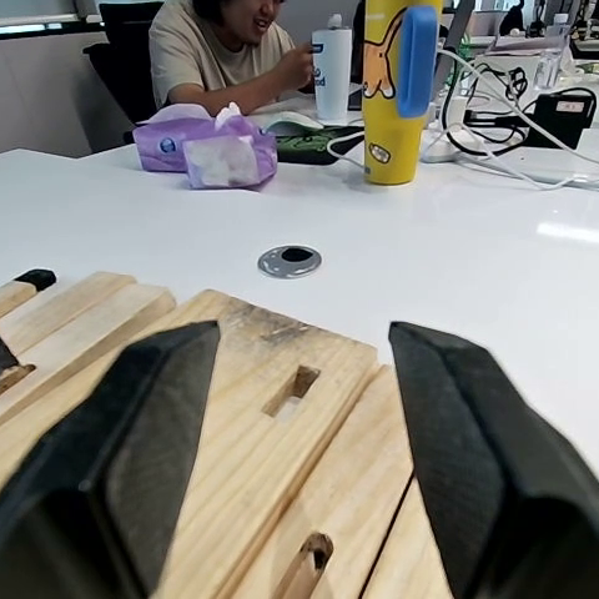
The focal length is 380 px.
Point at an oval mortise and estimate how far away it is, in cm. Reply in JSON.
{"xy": [301, 579], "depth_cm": 13.3}
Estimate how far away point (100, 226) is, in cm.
43.0
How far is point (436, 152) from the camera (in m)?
0.56
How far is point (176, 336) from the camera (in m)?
0.09
